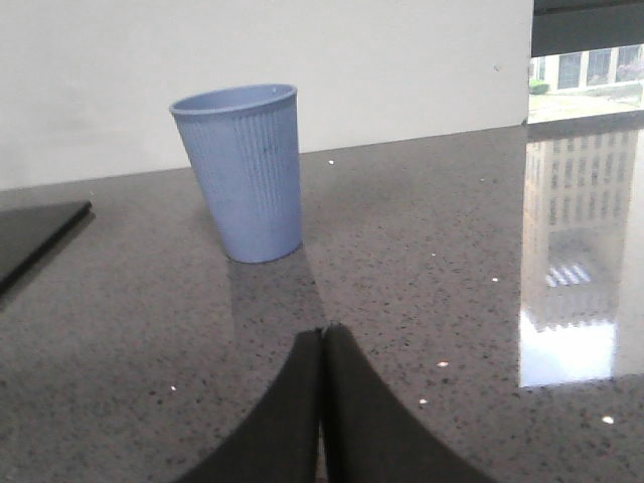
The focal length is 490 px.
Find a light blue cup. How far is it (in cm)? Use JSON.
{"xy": [237, 131], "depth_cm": 29.1}
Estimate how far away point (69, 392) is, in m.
0.244
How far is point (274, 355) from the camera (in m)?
0.251
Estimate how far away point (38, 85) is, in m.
0.544
